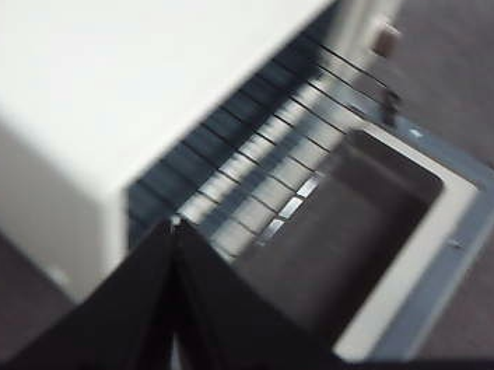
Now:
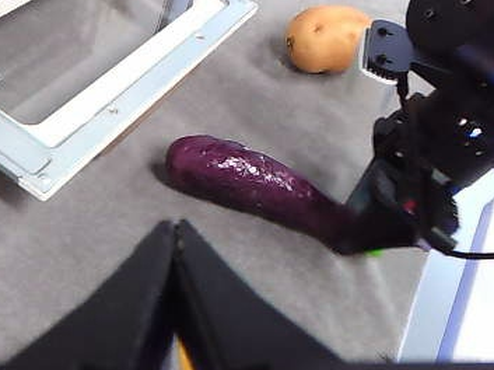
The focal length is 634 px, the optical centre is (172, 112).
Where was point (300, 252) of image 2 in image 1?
out of view
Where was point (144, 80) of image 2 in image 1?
[401, 323]
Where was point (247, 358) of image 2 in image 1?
on the gripper
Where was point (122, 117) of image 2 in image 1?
out of view
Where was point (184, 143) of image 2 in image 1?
out of view
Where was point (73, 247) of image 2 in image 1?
out of view
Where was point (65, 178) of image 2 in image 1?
out of view
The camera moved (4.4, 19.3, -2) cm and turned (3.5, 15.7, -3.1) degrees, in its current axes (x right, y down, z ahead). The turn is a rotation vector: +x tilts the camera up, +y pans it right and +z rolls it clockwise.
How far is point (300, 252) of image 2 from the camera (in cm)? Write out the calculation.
Match in image 1: out of view, so can't triangulate
Depth by eye ≈ 45.6 cm
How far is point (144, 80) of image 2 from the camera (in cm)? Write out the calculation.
Match in image 1: (401, 323)
Lens distortion: small
With the camera's turn undone = (401, 323) rotated by (-3.5, -15.7, 3.1) degrees = (209, 361)
Shift in y = 361 - 80 = 281 px
Pixels from centre = 361 - 112 = 249 px
Depth = (focal length · move down - pixels from centre · move ahead) / shift = (634 · 19.3 - 249 · (-2)) / 281 = (12236.2 - (-498)) / 281 = 12734.2 / 281 = 45.3 cm
